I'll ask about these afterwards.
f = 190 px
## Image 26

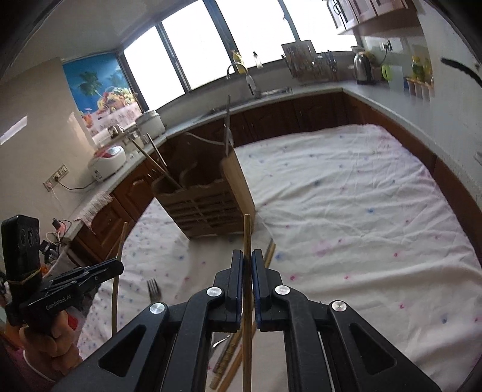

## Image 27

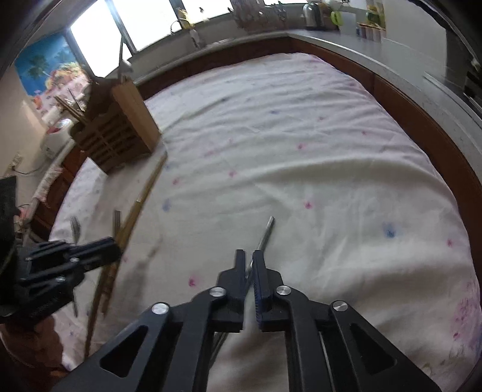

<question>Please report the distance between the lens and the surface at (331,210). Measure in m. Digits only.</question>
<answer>0.146</answer>
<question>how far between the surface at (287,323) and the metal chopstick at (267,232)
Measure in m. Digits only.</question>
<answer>0.087</answer>
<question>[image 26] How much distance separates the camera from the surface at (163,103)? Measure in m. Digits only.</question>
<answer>1.907</answer>
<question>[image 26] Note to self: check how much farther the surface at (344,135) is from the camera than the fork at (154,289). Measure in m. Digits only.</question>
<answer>0.182</answer>
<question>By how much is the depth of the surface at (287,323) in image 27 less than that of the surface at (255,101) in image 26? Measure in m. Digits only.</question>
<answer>1.112</answer>
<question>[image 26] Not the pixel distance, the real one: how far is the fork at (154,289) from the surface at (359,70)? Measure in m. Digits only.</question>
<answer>1.535</answer>
